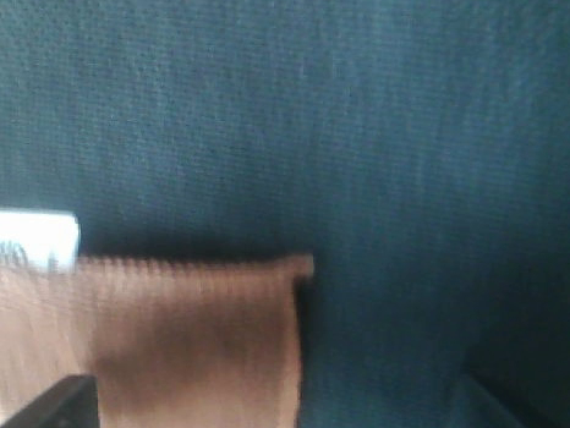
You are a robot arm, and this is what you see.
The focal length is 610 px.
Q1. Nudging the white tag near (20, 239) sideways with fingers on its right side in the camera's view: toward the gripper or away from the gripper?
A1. away from the gripper

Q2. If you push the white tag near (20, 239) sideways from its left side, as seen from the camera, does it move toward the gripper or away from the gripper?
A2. toward the gripper

